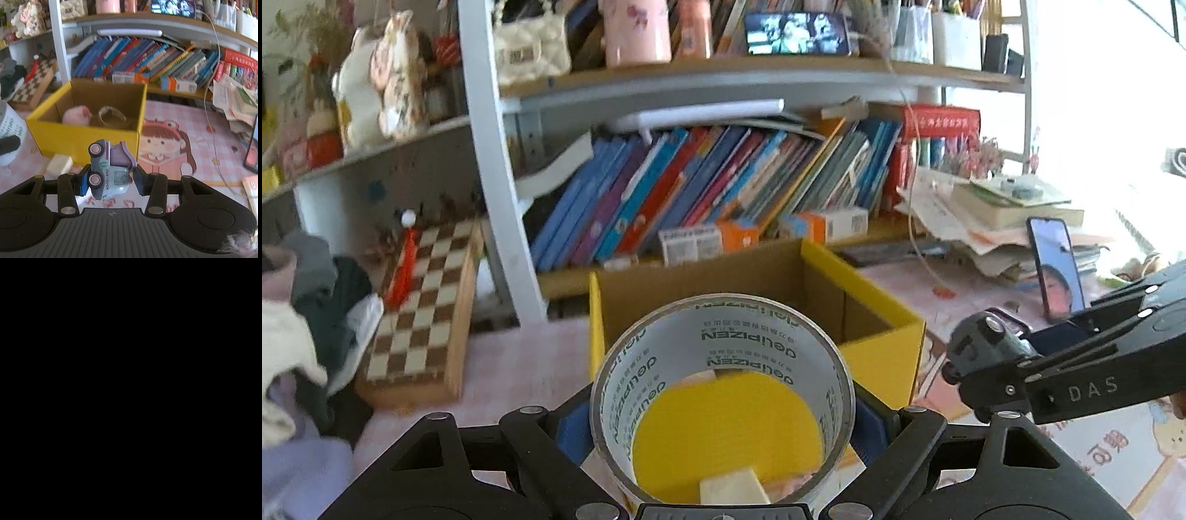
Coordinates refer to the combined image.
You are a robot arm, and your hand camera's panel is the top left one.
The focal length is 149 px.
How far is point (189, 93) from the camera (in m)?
0.502
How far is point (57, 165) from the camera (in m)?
0.294
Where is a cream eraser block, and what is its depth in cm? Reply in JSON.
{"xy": [59, 164], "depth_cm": 29.5}
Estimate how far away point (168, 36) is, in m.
0.451
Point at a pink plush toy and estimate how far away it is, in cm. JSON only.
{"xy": [77, 116], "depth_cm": 35.4}
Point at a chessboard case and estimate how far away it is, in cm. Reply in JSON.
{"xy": [37, 85], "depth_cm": 53.3}
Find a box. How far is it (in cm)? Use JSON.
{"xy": [85, 137], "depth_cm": 25.7}
